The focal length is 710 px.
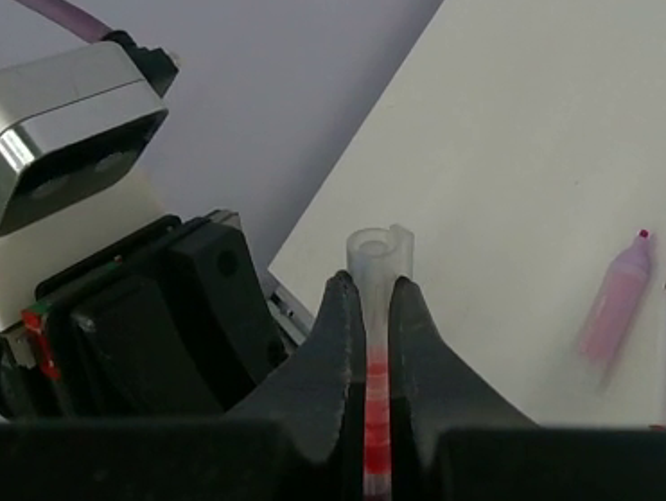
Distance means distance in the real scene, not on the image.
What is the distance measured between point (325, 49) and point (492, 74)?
20.4 centimetres

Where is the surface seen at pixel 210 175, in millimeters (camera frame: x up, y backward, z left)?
(77, -720, 122)

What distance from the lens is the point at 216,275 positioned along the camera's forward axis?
0.668 feet

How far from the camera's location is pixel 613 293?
40.0cm

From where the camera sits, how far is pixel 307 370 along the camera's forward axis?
0.10m

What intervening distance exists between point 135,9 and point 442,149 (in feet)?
1.00

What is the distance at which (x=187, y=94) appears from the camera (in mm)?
682

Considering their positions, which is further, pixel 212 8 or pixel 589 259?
pixel 212 8

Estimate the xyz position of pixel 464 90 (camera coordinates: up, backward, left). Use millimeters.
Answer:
(143, -615, -117)

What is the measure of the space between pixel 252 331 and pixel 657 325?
0.27 meters

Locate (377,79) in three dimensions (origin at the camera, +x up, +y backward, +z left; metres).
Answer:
(0.187, -0.762, -0.050)

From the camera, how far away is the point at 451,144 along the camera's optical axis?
0.59m

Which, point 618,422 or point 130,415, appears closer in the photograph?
point 130,415

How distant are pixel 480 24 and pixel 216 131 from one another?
0.28 metres

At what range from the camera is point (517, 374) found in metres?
0.44

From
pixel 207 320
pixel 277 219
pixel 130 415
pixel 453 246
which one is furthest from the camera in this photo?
pixel 277 219

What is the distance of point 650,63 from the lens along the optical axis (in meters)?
0.47

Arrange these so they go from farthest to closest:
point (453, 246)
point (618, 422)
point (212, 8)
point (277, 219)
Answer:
point (277, 219), point (212, 8), point (453, 246), point (618, 422)

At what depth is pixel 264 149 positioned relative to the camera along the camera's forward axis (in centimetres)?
73.6

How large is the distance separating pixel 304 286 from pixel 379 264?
1.744 ft

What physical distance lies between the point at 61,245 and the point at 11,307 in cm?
2.0

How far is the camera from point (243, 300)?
0.21 m

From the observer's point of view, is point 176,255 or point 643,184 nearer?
point 176,255
